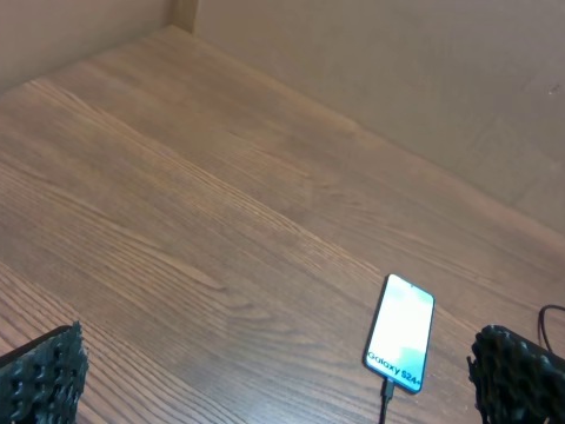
(1) Which is closer to where the photo was taken from, the spot at column 367, row 252 or the spot at column 71, row 260?
Solution: the spot at column 71, row 260
(2) Is the spot at column 296, row 392 out past 85 cm from the camera? True or false?
Solution: false
(3) In the actual world, the spot at column 345, row 317 is how far from the spot at column 296, row 392?
Solution: approx. 12.5 cm
(4) For this image, determine the depth of the spot at column 345, row 317.
Solution: approx. 50.3 cm
(5) How far from the camera would you say the spot at column 101, row 337 is?
Solution: approx. 38.7 cm
